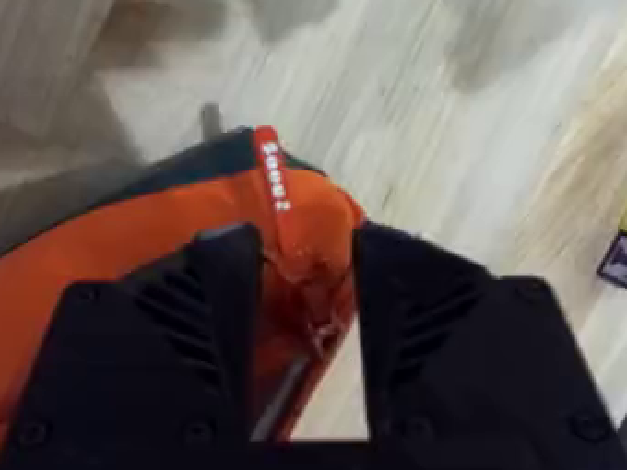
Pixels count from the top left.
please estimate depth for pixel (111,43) 23.4 centimeters.
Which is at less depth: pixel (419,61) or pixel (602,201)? Pixel (419,61).
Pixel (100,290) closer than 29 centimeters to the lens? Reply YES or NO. YES.
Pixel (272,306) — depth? 21.0 centimeters.
